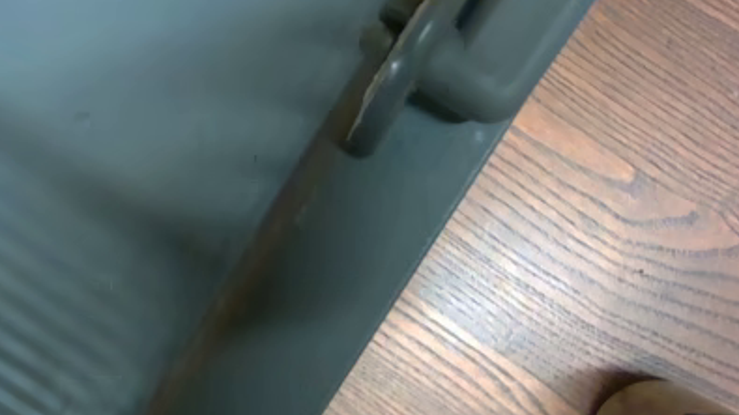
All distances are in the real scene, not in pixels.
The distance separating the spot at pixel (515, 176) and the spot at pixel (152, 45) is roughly 8 inches.
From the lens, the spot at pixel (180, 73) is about 12 inches away.
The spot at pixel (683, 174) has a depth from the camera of 13 inches.
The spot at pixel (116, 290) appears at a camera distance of 12 inches.
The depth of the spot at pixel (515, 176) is 13 inches.
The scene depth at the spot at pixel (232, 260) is 12 inches.
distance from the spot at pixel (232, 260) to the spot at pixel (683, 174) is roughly 10 inches
